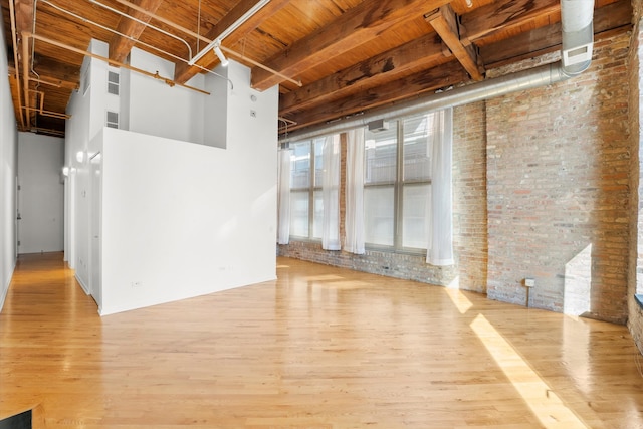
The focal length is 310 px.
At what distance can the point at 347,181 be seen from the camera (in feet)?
22.4

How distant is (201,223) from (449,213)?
4.10m

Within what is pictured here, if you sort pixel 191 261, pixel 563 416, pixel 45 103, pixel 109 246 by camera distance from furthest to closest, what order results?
pixel 45 103 > pixel 191 261 > pixel 109 246 > pixel 563 416

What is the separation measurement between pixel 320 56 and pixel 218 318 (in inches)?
144

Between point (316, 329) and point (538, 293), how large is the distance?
10.5 feet

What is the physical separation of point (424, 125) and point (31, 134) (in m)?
10.5

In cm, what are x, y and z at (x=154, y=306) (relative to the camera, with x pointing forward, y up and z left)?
(414, -124, 225)

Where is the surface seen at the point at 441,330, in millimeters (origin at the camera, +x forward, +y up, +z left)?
(3475, -1305, -1356)

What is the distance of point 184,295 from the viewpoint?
180 inches

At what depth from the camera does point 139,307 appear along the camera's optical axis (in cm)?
406

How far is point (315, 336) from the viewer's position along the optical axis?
325cm

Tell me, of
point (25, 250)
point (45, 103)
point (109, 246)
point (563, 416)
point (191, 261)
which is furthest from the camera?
point (25, 250)

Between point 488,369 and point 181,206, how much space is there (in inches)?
166

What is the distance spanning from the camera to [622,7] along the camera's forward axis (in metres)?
3.55

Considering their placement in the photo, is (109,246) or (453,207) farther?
(453,207)

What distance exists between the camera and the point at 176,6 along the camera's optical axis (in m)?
3.67

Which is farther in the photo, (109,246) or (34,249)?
(34,249)

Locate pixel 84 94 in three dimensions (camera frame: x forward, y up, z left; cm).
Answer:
(509, 198, 391)

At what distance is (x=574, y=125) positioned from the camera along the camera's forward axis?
3.99 metres

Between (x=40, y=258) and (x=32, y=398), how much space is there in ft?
24.9

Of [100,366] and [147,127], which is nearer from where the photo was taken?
[100,366]

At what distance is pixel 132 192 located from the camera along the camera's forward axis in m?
4.04

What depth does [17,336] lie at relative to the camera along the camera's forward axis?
3113 mm
